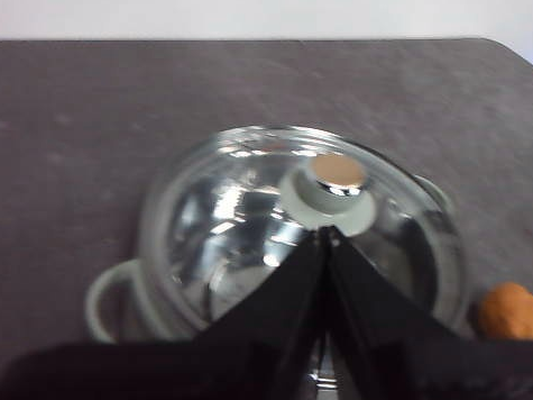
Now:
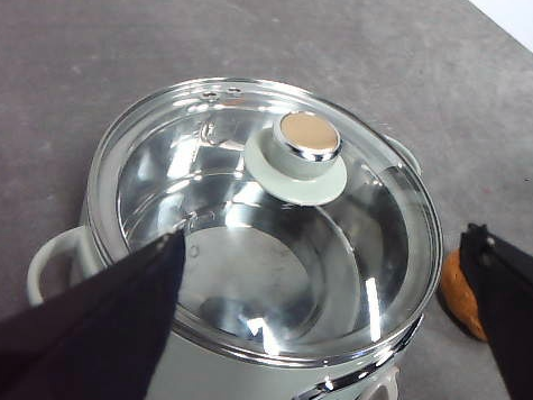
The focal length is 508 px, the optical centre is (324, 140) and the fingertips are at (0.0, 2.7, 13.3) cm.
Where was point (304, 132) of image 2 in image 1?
[331, 169]
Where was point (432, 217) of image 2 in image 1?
[460, 247]
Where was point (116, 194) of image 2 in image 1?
[165, 234]
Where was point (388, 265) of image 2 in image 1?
[417, 291]
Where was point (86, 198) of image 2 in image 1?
[139, 237]
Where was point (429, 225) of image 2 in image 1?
[457, 256]
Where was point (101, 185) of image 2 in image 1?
[152, 226]
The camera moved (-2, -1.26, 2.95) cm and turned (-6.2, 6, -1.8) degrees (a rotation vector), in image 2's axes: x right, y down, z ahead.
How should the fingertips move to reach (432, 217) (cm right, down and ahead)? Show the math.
Match in image 1: (460, 247)
Lens distortion: small
With the camera's turn undone = (460, 247) rotated by (6.2, -6, 1.8) degrees = (400, 192)
Shift in x = 400 − 432 = -32 px
Pixels from centre = 400 − 324 = 76 px
Depth = (focal length × move right − pixels from centre × move ahead) ÷ shift = (508 × (-2) − 76 × 2.95) ÷ (-32) = (-1016 − 224.2) ÷ (-32) = -1240.2 ÷ (-32) = 38.8 cm
Right of the camera = (x − centre x) × depth ÷ focal length = (432 − 324) × 38.8 ÷ 508 = 8.2 cm
Down from the camera = (y − centre y) × depth ÷ focal length = (217 − 140) × 38.8 ÷ 508 = 5.9 cm
Offset = (right, down, depth) − fingertips = (8.2, 5.9, 38.8) − (0.0, 2.7, 13.3) = (8.2, 3.2, 25.5) cm
Between the fingers? no
